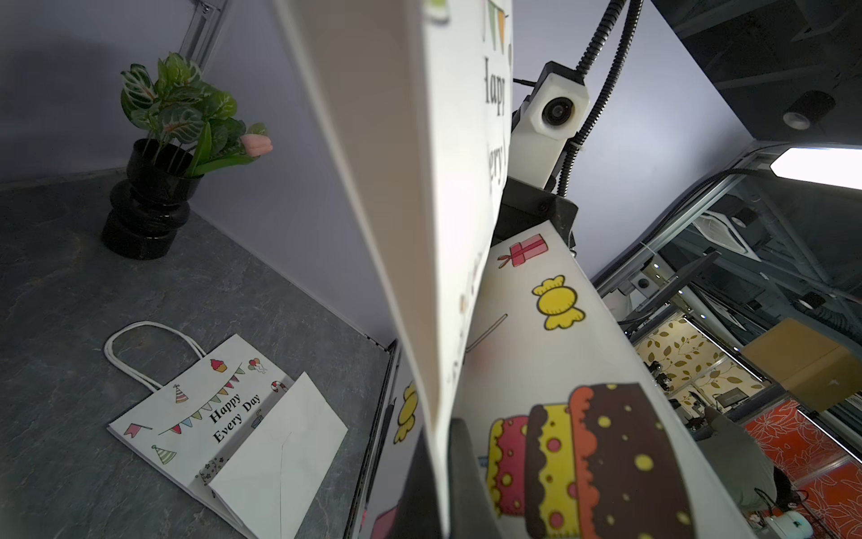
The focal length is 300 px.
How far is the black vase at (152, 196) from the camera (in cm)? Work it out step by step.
Actual size: about 19.6 cm
Edge pixels: (131, 258), (170, 144)
Size in the image = sqrt((170 - 131)^2 + (258 - 144)^2) = 120 px
Depth = focal length * actual size / size in the image = 300 * 19.6 / 120 = 49.0 cm
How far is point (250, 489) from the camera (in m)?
0.403
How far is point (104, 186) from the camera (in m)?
0.582
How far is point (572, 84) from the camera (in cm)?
18.8
